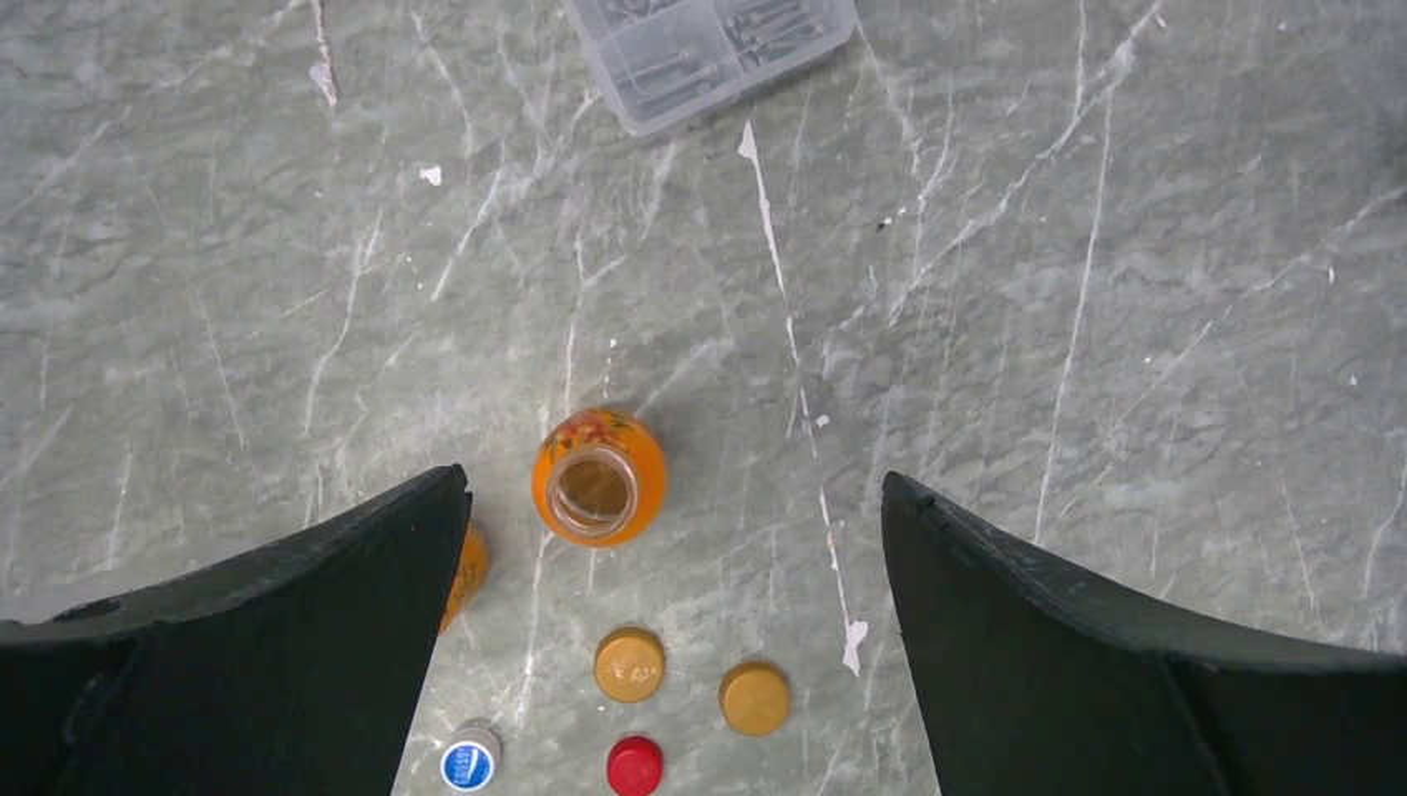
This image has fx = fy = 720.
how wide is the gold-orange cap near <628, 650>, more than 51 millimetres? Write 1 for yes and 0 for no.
0
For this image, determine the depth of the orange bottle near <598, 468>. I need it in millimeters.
304 millimetres
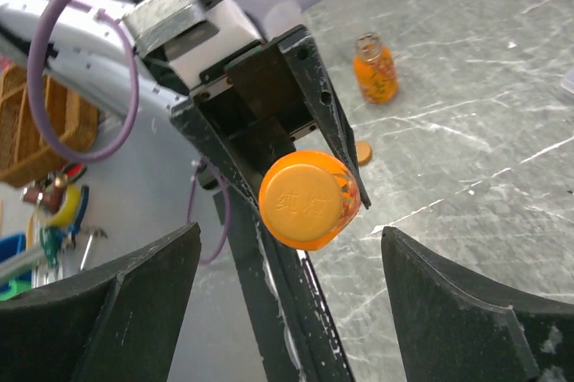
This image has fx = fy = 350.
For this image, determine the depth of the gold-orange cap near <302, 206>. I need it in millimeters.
165 millimetres
